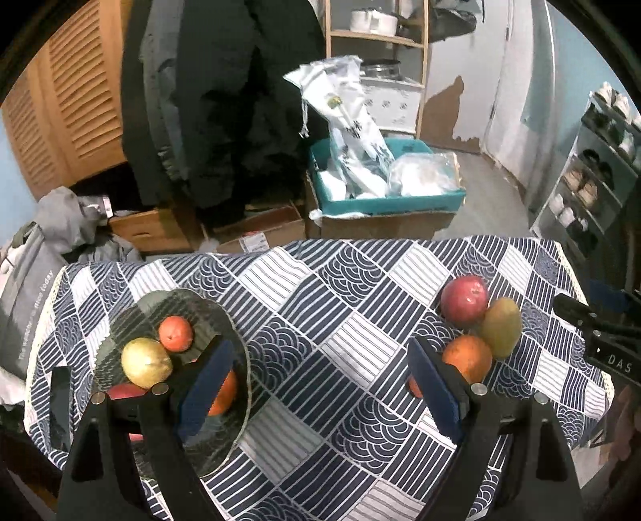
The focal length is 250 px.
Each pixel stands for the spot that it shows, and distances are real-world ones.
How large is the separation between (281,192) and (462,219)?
84.9 centimetres

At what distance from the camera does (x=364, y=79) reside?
51.8cm

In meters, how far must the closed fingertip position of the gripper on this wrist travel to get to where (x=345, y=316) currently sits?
0.175

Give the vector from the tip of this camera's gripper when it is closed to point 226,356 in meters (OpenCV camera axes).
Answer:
(-0.041, 0.004, -0.031)

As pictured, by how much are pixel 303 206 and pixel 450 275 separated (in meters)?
0.511

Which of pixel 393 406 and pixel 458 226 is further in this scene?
pixel 458 226

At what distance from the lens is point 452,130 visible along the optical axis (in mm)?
1367

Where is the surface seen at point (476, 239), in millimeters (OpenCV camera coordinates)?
(276, -54, 364)

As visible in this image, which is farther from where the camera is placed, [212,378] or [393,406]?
[393,406]

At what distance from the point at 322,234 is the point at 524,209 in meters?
1.431

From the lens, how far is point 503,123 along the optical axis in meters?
1.140

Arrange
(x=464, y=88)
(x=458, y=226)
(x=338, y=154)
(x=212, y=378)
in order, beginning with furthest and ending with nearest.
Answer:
1. (x=464, y=88)
2. (x=458, y=226)
3. (x=338, y=154)
4. (x=212, y=378)

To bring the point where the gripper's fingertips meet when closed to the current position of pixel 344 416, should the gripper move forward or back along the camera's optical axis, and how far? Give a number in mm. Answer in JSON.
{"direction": "forward", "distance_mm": 94}

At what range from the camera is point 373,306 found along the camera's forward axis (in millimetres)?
315

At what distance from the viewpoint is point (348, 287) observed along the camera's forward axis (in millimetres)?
326

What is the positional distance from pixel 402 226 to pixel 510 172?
5.010 feet

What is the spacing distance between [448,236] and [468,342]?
0.837 meters

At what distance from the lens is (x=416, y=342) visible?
0.337ft

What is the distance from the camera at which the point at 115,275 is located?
32.4 cm

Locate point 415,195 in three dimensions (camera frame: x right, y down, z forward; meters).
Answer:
(0.207, -0.159, 0.481)

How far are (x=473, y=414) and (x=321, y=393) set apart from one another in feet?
0.665

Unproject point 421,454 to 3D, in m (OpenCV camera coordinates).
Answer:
(0.112, 0.201, 0.195)

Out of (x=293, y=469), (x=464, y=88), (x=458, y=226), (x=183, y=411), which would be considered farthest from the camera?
(x=464, y=88)

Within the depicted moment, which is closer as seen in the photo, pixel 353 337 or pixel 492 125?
pixel 353 337

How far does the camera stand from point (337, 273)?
33.5cm

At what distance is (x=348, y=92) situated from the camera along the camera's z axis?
0.465 metres

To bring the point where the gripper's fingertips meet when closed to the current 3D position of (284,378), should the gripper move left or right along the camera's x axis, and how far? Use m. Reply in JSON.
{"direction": "left", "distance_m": 0.037}
